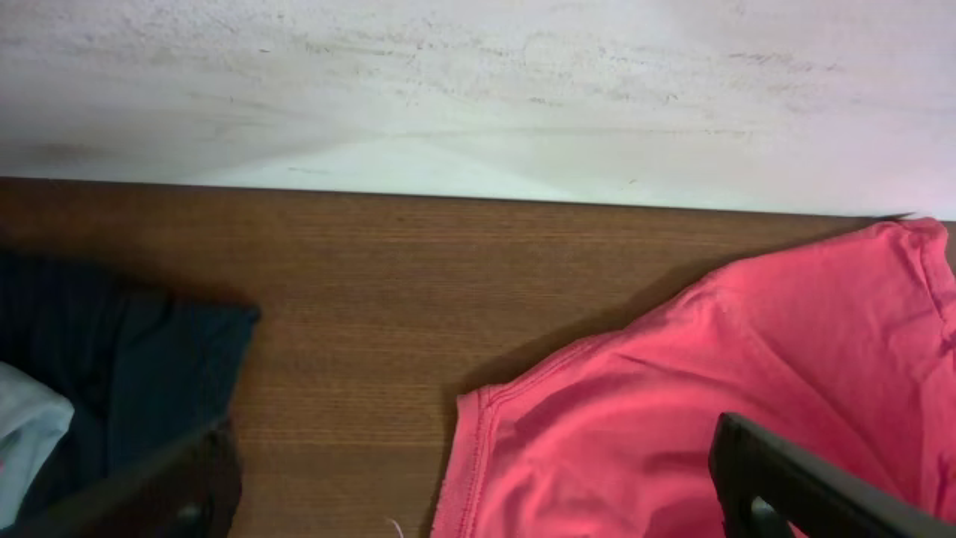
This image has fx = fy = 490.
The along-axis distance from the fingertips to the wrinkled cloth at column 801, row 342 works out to 19.1 centimeters.
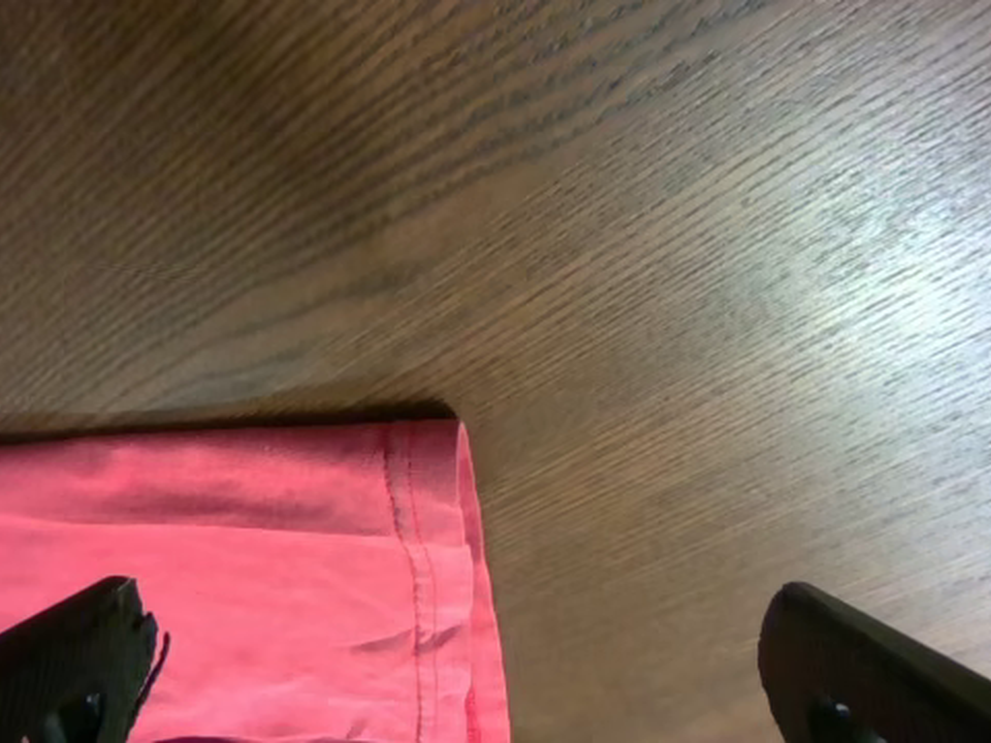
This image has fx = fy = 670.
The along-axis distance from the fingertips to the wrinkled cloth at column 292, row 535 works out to 9.1 centimeters.
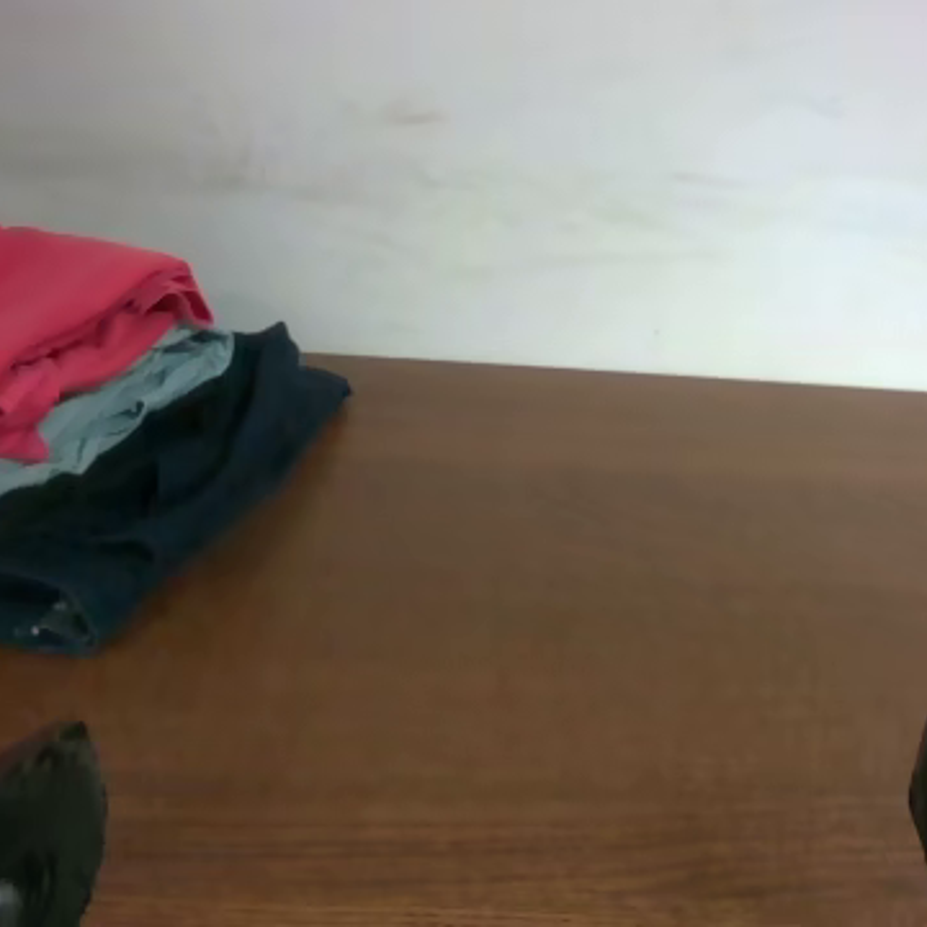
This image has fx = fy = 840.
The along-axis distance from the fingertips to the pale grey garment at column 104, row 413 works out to 30.3 centimeters.
